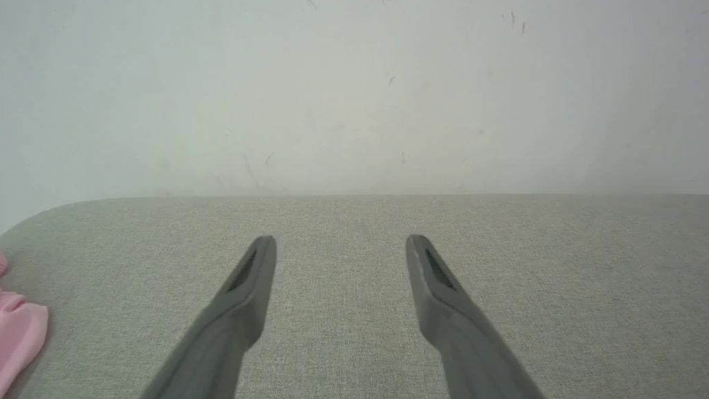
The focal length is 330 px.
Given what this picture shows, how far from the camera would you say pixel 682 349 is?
24.2cm

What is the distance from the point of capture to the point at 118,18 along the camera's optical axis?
0.479 meters

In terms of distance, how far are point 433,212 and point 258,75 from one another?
0.336 metres

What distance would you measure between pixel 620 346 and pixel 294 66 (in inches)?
19.99

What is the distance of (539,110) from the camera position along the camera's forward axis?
1.792 feet

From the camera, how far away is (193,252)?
13.40 inches

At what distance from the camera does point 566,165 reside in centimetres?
59.5

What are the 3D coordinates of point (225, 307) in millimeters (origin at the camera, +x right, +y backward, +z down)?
(-30, -77, 25)

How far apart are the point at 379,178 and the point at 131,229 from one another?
0.384 m

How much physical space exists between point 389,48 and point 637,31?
0.367 metres

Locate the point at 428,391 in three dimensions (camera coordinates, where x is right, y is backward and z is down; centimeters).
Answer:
(4.9, -21.4, 12.8)

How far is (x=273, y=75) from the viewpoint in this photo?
520 millimetres

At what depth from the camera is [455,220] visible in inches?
15.42

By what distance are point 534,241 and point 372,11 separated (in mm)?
370

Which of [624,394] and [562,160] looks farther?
[562,160]

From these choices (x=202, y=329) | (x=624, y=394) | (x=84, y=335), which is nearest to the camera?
(x=202, y=329)

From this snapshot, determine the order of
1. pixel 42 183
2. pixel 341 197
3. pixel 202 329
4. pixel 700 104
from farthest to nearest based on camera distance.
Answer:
1. pixel 42 183
2. pixel 700 104
3. pixel 341 197
4. pixel 202 329

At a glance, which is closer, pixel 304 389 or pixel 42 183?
pixel 304 389

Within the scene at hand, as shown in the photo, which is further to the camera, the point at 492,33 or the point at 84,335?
the point at 492,33

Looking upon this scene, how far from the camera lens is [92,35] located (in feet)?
1.605

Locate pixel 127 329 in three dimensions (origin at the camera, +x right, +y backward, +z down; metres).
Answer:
(-0.180, -0.256, 0.103)

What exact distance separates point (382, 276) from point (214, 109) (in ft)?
1.345

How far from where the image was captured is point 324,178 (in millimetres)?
608
